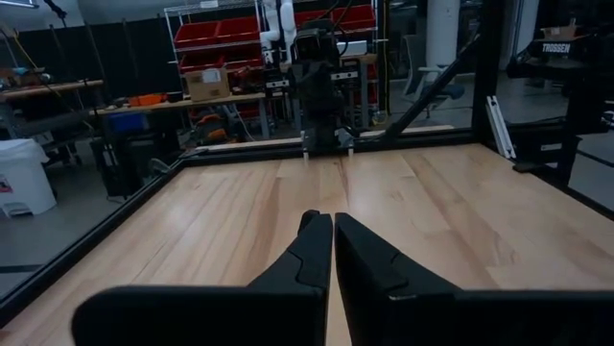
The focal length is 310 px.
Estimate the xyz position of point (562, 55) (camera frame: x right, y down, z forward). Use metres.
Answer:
(0.543, -0.259, 0.659)

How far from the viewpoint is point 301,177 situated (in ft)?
2.11

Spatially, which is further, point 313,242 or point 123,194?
point 123,194

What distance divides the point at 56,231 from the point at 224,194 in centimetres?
280.5

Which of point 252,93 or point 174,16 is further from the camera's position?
point 174,16

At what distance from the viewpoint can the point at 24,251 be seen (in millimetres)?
2318

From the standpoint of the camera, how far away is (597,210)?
424mm

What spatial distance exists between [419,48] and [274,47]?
206.2 centimetres

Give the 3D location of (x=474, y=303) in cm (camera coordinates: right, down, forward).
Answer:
(1.9, 1.5, 3.5)

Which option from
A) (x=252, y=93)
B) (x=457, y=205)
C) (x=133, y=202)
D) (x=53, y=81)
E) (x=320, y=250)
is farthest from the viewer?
(x=53, y=81)

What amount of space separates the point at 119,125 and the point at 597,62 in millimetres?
3498

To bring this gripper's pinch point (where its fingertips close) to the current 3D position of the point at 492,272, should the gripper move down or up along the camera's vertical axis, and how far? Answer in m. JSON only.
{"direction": "down", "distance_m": 0.086}

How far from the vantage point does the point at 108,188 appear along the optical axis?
3.12 metres

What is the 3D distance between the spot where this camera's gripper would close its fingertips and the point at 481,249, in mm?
338

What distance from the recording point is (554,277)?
322mm

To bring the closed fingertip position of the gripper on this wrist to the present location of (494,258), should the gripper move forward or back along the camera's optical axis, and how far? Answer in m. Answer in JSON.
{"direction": "forward", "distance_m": 0.248}

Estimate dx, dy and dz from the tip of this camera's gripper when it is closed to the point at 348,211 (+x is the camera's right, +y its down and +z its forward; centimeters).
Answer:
(5.2, 3.7, 37.9)

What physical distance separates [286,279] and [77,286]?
1.398 ft

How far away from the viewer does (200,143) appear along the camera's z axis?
2.86 meters

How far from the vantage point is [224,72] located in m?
2.78

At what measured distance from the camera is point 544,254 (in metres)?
0.36

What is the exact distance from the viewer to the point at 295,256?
0.237 ft

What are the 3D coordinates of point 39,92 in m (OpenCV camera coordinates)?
(-2.811, -0.870, 3.204)

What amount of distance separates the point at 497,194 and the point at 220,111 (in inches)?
124.89

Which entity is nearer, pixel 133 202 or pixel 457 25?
pixel 133 202

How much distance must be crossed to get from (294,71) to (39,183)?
11.275 ft

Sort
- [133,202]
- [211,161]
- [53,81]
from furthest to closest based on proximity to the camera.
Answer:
[53,81] → [211,161] → [133,202]
